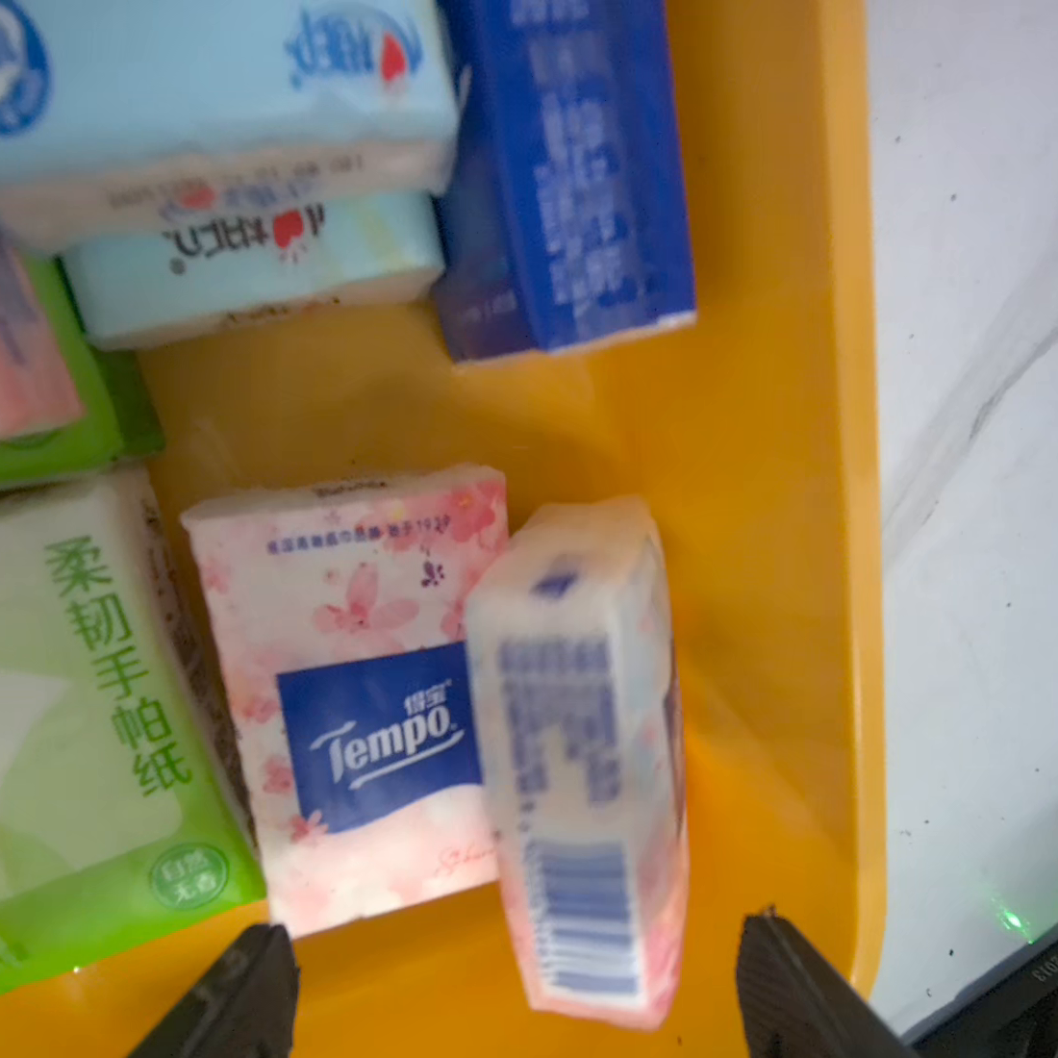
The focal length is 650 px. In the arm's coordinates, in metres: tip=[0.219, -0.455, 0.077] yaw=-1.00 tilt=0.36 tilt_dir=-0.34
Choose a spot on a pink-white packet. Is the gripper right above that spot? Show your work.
Pink-white packet: pixel (584, 759)
Spot straight below the gripper: (460, 865)
Error right in the picture ≈ 0.014 m
Error up in the picture ≈ 0.025 m
Picture right, in the arm's axes = (cos(yaw), sin(yaw)) = (cos(-1.00), sin(-1.00)) = (0.540, -0.841)
Picture up, in the arm's axes = (-sin(yaw), cos(yaw)) = (0.841, 0.540)
Move = error right × picture right + error up × picture up = 0.014 × (0.540, -0.841) + 0.025 × (0.841, 0.540) = (0.029, 0.002) m
Target = tip + move = (0.219, -0.455) + (0.029, 0.002) = (0.248, -0.453) m
Length of the move = √(0.029² + 0.002²) = 0.029 m
Lined up (within 0.02 m)? 0.029 ≥ 0.02, so no
